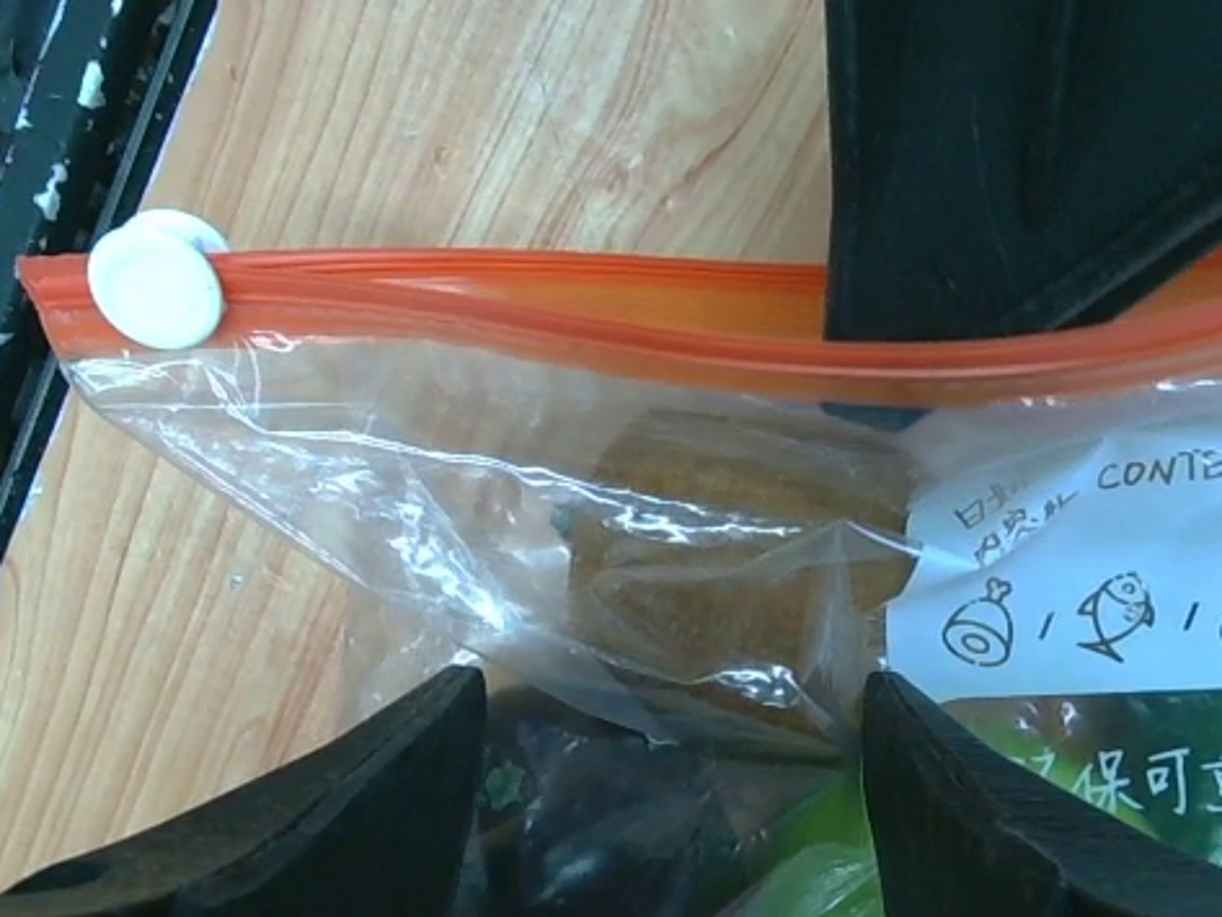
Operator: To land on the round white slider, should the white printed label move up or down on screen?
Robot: up
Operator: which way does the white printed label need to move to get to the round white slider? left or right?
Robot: left
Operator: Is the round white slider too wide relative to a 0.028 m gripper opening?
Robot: no
